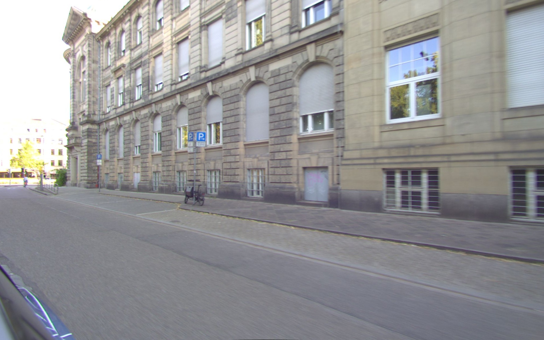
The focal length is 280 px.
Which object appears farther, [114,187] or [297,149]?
[114,187]

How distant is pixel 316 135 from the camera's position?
462 inches

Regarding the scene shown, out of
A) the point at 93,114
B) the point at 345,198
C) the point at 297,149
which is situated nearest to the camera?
the point at 345,198

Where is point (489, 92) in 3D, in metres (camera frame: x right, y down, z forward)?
(6.04, -2.02, 7.71)

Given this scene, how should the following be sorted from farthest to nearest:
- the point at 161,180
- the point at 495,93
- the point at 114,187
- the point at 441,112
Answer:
the point at 114,187, the point at 161,180, the point at 441,112, the point at 495,93

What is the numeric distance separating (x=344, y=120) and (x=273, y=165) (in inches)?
155

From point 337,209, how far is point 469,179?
4.32 m

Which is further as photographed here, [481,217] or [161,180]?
[161,180]

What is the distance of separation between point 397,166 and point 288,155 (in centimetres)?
467

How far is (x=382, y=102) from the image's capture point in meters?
9.84

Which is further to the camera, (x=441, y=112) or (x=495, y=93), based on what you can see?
(x=441, y=112)

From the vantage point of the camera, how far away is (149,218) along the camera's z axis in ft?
35.1

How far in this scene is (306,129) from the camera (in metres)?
13.0

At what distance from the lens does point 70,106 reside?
111ft

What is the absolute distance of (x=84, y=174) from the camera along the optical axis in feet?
95.3

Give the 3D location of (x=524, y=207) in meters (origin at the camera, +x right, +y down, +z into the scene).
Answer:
(7.24, 1.06, 7.98)

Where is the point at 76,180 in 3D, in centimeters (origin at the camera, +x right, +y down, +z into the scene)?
(-2158, 127, 3194)

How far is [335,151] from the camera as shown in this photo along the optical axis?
11.0 metres

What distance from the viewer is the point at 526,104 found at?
7466 mm

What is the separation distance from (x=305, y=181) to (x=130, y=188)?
17.7 m

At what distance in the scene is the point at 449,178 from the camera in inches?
325

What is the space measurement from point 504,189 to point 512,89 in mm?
2679

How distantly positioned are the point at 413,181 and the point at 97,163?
25025 millimetres
